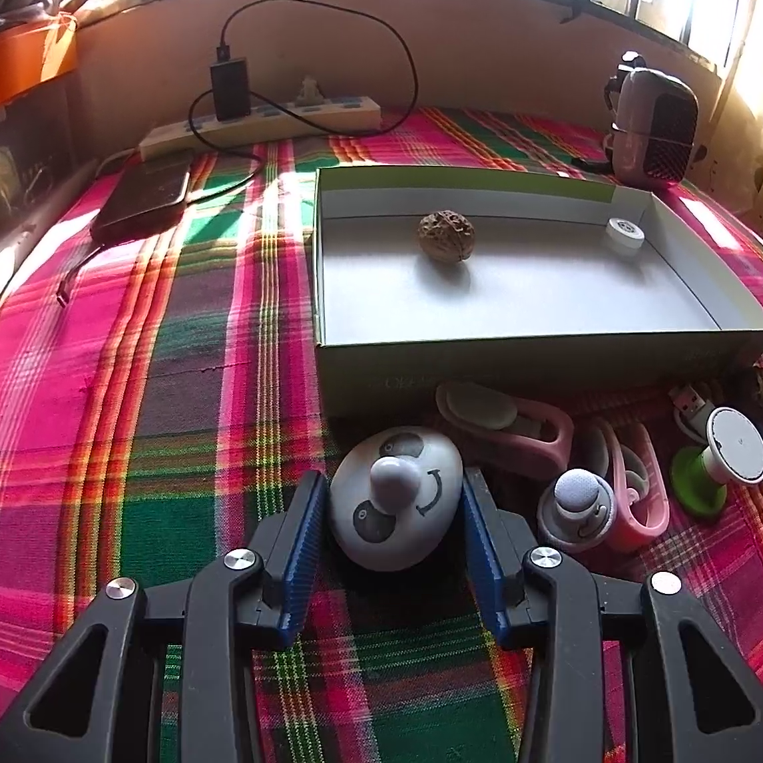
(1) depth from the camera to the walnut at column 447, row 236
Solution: 7.6 in.
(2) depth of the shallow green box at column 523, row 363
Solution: 5.4 in.
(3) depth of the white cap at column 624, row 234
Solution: 8.5 in.
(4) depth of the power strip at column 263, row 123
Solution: 13.3 in.
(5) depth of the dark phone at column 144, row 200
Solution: 9.5 in.
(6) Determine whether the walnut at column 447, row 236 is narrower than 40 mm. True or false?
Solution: True.
